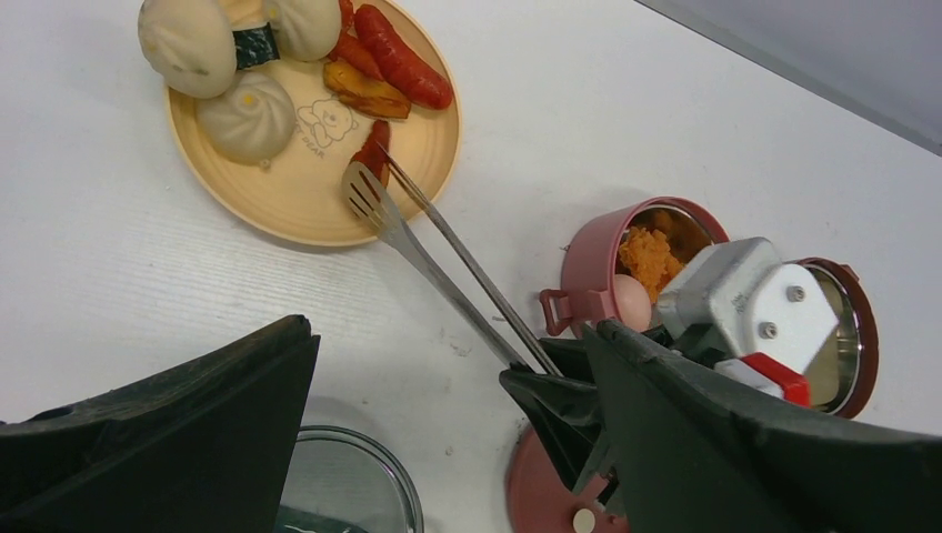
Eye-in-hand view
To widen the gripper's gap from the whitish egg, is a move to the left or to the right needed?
left
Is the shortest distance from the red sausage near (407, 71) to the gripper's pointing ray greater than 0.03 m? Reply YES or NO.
YES
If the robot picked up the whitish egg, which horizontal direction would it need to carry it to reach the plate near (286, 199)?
left
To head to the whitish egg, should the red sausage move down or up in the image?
down
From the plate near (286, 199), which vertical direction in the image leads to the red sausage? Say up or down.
up
